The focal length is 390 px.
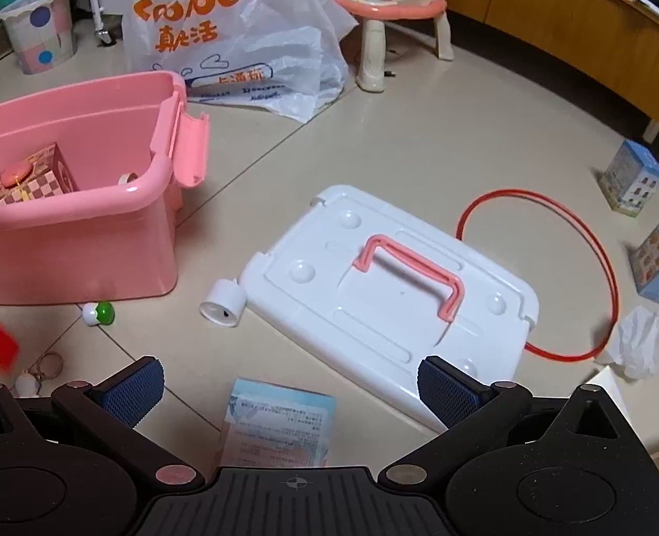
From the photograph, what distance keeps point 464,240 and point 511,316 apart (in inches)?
4.77

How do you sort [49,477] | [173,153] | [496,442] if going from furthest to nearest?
[173,153] > [496,442] > [49,477]

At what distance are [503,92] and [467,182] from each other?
394mm

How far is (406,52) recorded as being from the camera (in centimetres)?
78.9

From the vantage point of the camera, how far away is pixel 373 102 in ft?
2.037

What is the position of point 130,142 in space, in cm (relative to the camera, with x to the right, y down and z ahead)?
(-21.3, -13.7, 36.9)

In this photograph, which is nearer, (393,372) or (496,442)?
(496,442)

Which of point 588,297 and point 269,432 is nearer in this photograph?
point 269,432

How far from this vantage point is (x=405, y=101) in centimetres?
63.7

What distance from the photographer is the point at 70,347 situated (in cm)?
31.2

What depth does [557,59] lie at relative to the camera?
1000 millimetres

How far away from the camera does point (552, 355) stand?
37.0cm

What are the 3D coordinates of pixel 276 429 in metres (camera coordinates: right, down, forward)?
(-0.033, 0.103, 0.235)

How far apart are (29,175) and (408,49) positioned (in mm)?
820

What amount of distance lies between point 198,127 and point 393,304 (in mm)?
246

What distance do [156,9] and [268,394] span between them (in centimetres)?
56.3

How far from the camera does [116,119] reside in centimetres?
34.6

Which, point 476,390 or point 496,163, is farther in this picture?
point 496,163

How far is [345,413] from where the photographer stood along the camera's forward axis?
31.6 centimetres

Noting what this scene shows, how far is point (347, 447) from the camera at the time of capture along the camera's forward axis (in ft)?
0.982

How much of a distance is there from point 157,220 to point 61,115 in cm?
20.3

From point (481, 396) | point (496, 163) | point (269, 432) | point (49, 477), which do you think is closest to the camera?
point (49, 477)

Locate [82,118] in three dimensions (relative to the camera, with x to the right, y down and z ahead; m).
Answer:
(-0.258, -0.161, 0.333)
